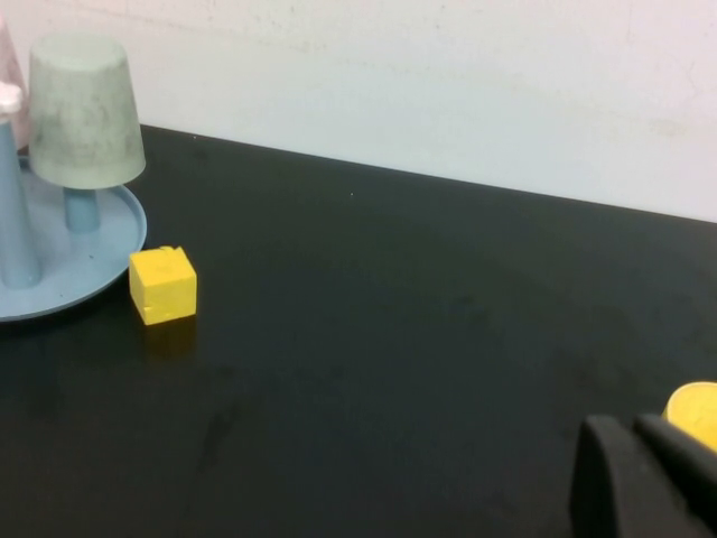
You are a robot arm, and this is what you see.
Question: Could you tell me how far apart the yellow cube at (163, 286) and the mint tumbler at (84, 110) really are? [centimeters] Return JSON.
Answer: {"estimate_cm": 9.8}

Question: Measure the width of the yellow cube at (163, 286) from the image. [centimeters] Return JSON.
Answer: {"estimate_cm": 3.9}

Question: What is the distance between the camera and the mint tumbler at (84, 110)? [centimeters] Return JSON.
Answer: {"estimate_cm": 35.0}

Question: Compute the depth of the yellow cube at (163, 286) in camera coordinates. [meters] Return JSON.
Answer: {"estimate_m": 0.362}

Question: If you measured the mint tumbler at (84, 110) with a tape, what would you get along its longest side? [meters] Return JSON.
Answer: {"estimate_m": 0.083}

